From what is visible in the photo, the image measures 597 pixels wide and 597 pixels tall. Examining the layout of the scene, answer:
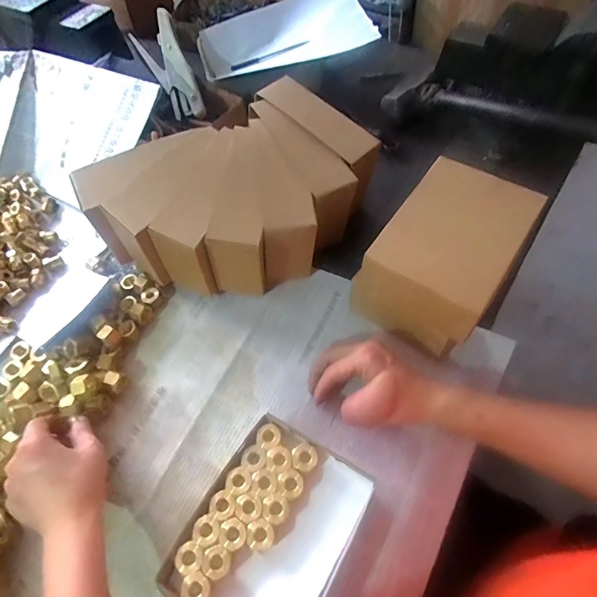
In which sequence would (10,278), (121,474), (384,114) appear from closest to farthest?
(121,474) → (10,278) → (384,114)

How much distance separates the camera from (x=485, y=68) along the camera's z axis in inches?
22.82

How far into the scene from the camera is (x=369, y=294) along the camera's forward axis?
447 millimetres

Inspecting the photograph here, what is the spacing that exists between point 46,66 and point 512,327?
1.169 meters

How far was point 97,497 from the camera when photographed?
1.142 ft

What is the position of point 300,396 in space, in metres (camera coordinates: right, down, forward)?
(0.002, 0.105, 0.450)

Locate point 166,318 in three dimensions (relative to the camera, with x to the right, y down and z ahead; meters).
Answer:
(-0.159, 0.024, 0.508)

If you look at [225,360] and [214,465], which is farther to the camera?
[225,360]

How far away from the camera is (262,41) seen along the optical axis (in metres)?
0.709

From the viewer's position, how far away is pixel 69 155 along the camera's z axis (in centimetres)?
57.3

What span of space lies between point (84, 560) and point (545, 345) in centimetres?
116.9

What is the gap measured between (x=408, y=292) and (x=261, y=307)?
0.620ft

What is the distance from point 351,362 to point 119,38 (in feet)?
2.134

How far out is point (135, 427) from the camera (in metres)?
0.443

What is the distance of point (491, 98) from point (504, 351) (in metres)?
0.352

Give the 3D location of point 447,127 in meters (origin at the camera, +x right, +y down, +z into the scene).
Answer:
(0.218, -0.250, 0.617)

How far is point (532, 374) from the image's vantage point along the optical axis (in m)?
1.137

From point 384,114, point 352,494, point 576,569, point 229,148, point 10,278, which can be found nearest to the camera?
point 576,569

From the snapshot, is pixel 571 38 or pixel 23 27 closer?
pixel 571 38

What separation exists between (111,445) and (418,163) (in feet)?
1.791

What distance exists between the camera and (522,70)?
0.594 m

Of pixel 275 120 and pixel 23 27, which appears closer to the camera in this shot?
pixel 275 120

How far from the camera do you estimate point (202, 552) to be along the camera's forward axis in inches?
13.27
